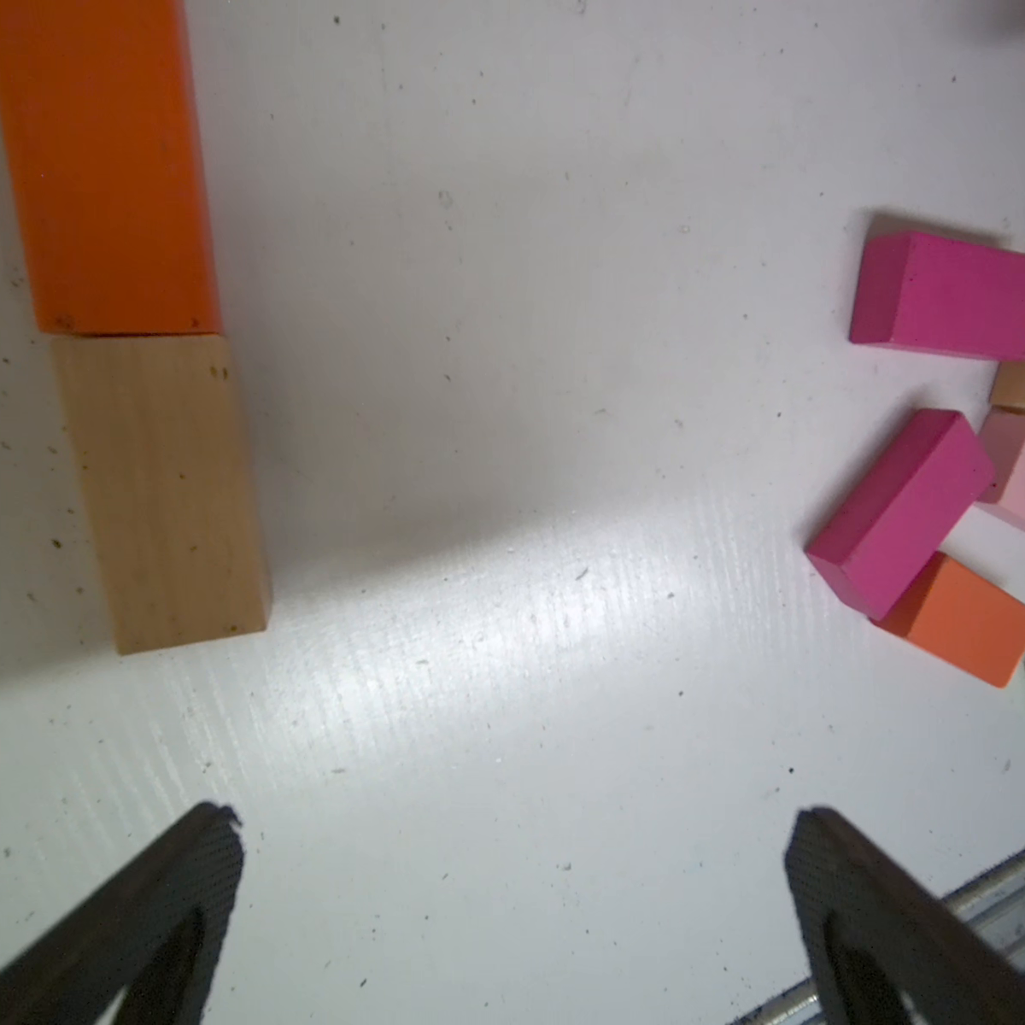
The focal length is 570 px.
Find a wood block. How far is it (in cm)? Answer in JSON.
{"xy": [153, 411], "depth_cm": 11.1}
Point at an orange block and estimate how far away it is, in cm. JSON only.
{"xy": [956, 613], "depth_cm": 19.1}
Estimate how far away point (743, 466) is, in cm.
17.2
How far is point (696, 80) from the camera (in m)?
0.144
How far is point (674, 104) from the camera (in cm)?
14.4
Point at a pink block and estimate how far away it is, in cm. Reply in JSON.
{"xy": [899, 514], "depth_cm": 17.4}
